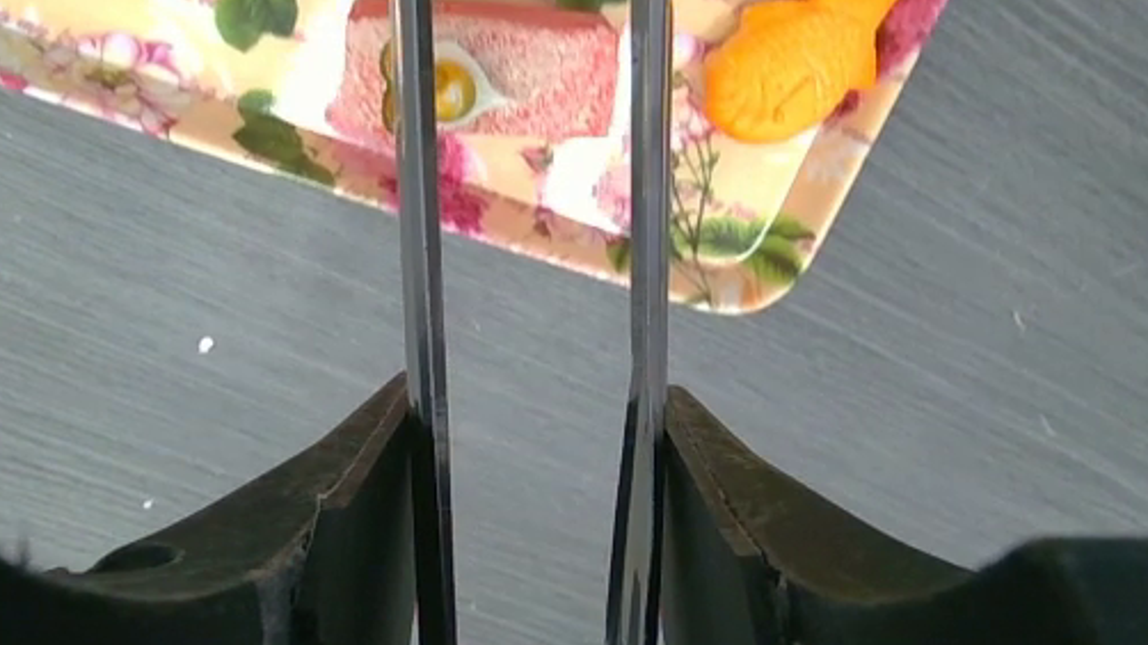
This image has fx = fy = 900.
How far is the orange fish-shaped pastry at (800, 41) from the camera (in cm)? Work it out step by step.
Physical span ~ 3.3 cm
Opposite edges: (764, 3), (847, 92)
Span in the image = sqrt((847 - 764)**2 + (92 - 3)**2) = 122 px
Depth = focal length * physical span / span in the image = 900 * 3.3 / 122 = 24.3 cm
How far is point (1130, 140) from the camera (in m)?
0.281
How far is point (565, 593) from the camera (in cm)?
32.4
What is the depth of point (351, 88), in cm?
23.7
